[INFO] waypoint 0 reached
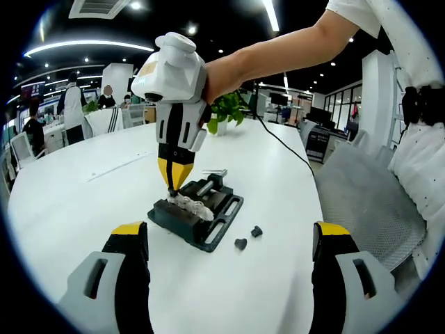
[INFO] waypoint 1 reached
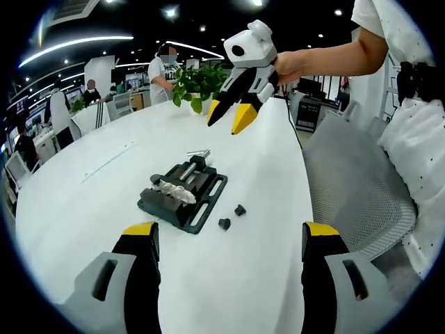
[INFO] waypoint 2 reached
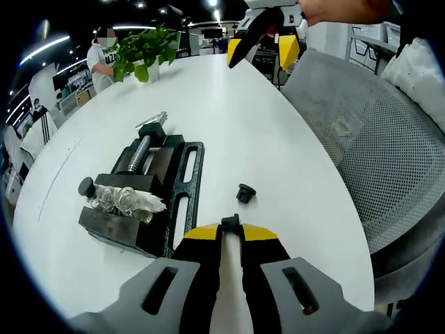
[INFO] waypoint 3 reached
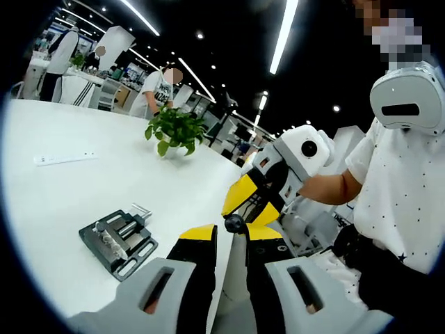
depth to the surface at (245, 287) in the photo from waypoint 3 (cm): 27
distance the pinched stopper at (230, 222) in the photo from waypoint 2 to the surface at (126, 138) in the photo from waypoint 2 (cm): 25
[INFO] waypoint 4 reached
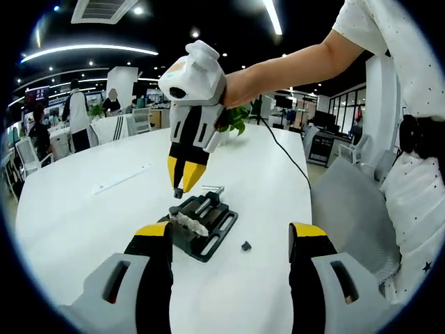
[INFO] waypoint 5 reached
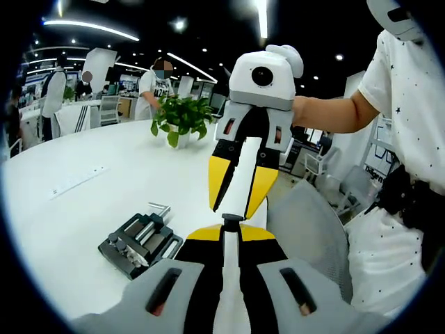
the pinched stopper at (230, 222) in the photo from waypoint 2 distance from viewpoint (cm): 12
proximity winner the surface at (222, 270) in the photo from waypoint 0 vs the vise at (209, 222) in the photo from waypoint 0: surface at (222, 270) in the photo from waypoint 0
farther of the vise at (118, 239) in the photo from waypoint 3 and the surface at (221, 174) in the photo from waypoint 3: surface at (221, 174) in the photo from waypoint 3
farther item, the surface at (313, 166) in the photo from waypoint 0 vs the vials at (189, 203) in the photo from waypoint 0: surface at (313, 166) in the photo from waypoint 0
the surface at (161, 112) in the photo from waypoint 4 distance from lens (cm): 410
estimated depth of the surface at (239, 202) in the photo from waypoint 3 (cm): 13
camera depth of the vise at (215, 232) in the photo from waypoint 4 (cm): 27
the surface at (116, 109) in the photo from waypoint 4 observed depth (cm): 274
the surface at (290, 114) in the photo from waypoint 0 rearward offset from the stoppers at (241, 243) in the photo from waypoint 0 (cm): 479
